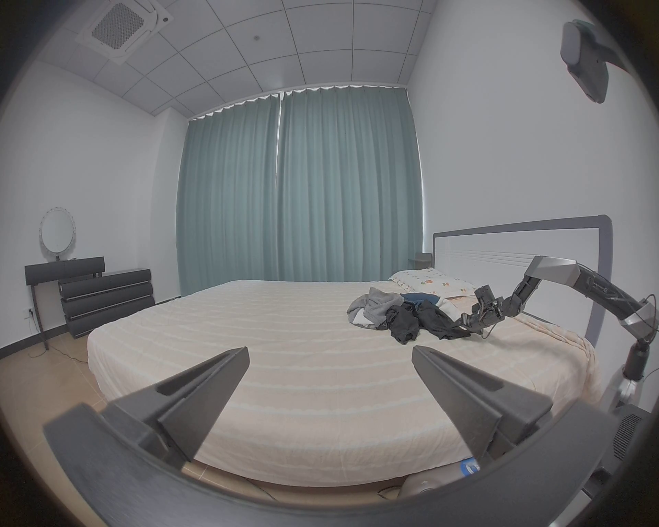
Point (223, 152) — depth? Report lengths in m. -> about 1.974 m
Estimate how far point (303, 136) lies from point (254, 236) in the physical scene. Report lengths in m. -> about 1.367 m
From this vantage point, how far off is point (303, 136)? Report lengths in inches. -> about 73.6 in
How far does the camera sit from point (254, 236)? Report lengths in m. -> about 2.037 m
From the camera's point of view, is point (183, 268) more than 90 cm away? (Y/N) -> Y
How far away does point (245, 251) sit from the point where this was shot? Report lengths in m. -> about 2.065 m
